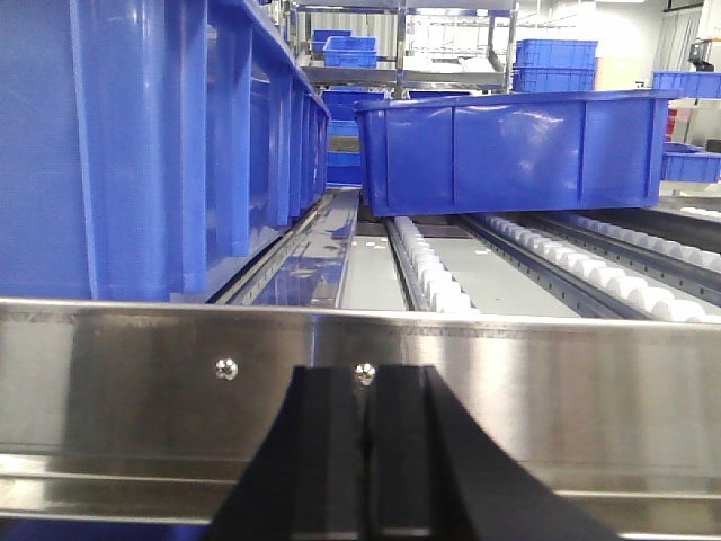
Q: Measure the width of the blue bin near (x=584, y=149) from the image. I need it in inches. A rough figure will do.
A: 7in, roughly.
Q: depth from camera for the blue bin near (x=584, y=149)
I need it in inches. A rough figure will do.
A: It's roughly 32in from the lens.
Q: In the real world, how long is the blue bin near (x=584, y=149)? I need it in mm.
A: Around 436mm, longest side.
